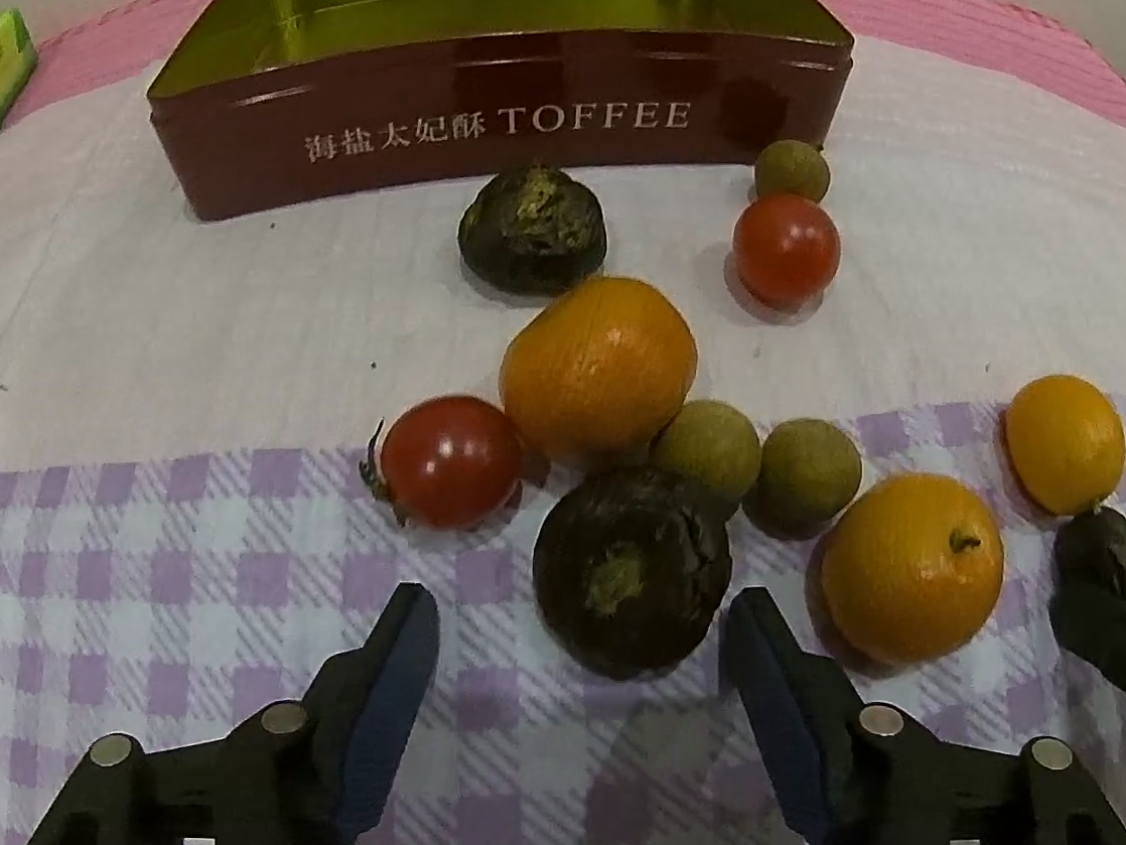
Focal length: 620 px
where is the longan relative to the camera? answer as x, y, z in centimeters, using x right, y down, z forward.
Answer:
(6.5, -8.3, 17.2)
